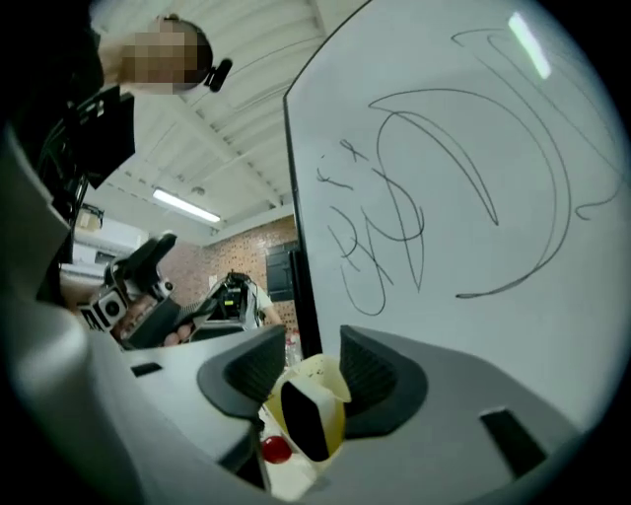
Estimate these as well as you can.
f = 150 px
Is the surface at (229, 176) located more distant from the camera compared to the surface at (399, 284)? yes
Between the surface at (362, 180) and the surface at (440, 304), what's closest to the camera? the surface at (440, 304)
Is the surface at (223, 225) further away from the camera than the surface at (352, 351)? yes
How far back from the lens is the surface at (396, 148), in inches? 4.6 inches
